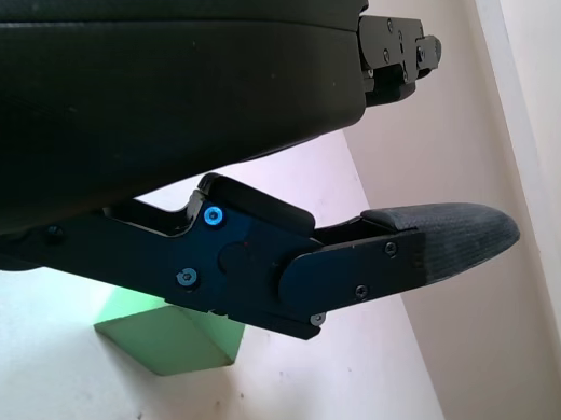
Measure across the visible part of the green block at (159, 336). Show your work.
Actual span ≈ 5.9 cm
Edges: (97, 319), (236, 358)
Span in pixels = √((236 − 97)² + (358 − 319)²) = 144 px
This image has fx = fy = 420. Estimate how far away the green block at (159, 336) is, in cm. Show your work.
Distance = focal length × actual span / span in pixels = 420 × 5.9 / 144 = 17.2 cm
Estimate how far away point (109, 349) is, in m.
0.179
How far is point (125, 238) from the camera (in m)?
0.075
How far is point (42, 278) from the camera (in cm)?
16.1
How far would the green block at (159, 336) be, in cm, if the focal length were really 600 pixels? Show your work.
Distance = focal length × actual span / span in pixels = 600 × 5.9 / 144 = 24.6 cm
